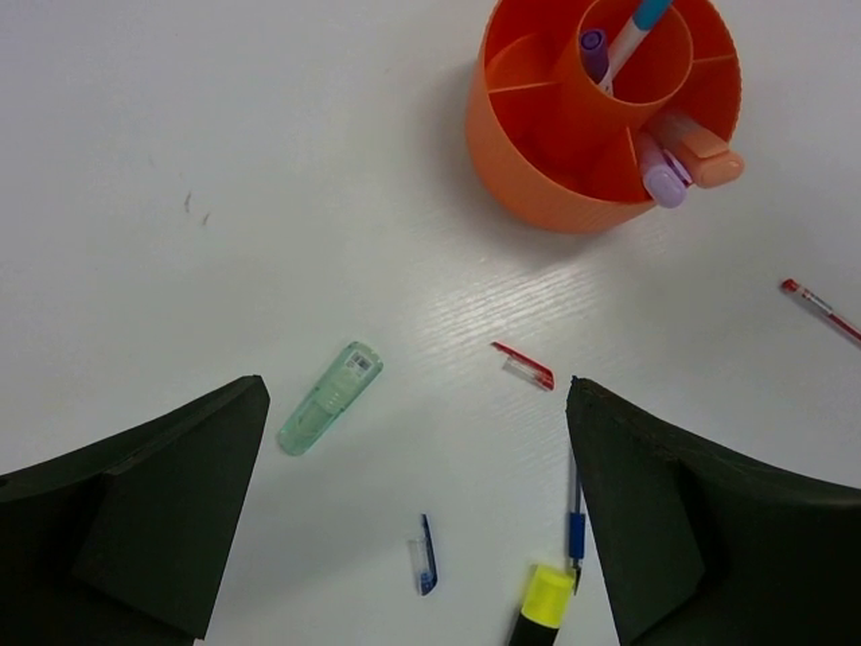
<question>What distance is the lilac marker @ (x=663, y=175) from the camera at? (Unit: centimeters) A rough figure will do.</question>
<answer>The lilac marker @ (x=663, y=175) lies at roughly 25 centimeters from the camera.</answer>
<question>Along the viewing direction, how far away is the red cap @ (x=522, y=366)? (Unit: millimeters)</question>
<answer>The depth of the red cap @ (x=522, y=366) is 365 millimeters.</answer>
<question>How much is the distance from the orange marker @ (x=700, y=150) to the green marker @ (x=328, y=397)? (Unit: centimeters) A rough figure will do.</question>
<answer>Measured in 3D, the distance from the orange marker @ (x=700, y=150) to the green marker @ (x=328, y=397) is 26 centimeters.</answer>
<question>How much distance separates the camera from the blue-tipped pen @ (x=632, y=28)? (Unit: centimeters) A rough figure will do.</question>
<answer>The depth of the blue-tipped pen @ (x=632, y=28) is 27 centimeters.</answer>
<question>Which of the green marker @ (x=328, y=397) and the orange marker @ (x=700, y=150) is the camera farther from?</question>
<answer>Of the two, the green marker @ (x=328, y=397) and the orange marker @ (x=700, y=150), the farther is the green marker.</answer>
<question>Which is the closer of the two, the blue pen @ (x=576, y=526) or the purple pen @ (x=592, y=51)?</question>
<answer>Of the blue pen @ (x=576, y=526) and the purple pen @ (x=592, y=51), the lower depth value goes to the purple pen.</answer>
